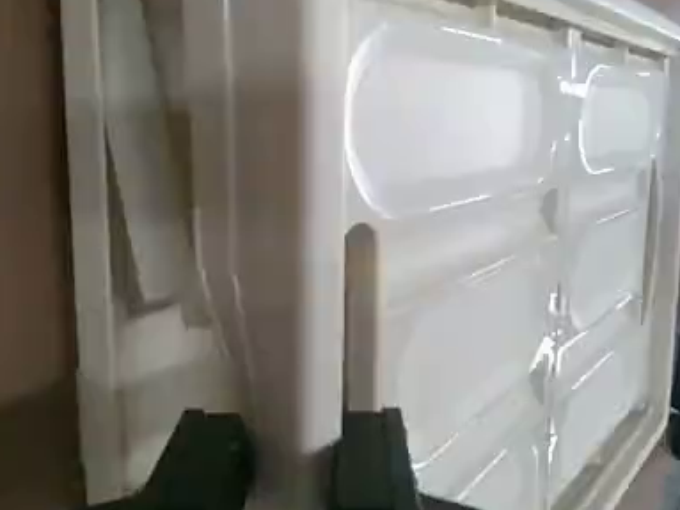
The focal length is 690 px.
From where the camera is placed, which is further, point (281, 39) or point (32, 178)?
point (32, 178)

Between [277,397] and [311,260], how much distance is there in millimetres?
26

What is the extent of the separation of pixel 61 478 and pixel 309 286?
5.28 inches

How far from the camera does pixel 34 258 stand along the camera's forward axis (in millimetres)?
190

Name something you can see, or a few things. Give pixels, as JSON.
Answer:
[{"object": "box", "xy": [473, 185]}]

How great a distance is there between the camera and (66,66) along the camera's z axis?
0.183 m

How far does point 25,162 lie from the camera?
183 mm

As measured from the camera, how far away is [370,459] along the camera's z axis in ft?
0.404

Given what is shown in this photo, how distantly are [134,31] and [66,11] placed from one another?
0.019 m

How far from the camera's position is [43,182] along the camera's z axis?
18.8 cm

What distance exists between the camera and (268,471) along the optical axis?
0.424 ft

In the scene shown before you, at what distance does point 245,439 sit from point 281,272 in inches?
1.32

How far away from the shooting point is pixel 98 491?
21.1cm

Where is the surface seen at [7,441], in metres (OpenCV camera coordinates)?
(-0.093, 0.052, 0.192)

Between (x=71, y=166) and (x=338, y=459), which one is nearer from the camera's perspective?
(x=338, y=459)

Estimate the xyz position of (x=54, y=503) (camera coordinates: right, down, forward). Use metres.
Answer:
(-0.085, 0.074, 0.207)

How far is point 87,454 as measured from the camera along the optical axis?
20.9 cm
